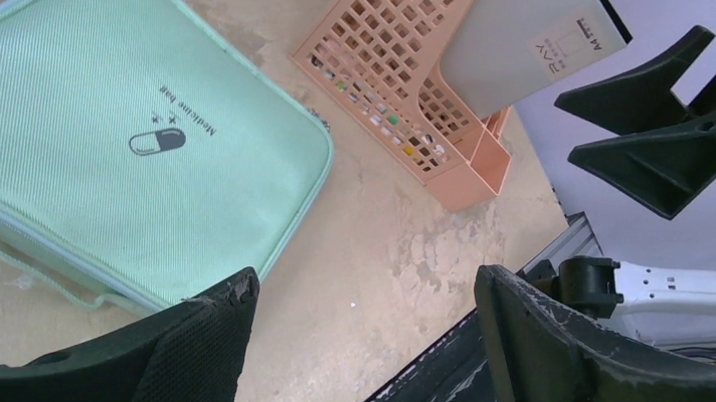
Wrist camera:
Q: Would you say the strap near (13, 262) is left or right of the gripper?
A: Left
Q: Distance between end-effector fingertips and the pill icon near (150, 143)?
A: Roughly 0.263 meters
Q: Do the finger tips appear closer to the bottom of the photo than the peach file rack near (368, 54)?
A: Yes
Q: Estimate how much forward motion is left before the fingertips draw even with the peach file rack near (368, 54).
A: Roughly 0.392 meters
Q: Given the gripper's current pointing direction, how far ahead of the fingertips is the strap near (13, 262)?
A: Roughly 0.099 meters
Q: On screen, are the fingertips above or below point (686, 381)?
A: Above
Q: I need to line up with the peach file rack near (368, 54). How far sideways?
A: Left 0.026 meters
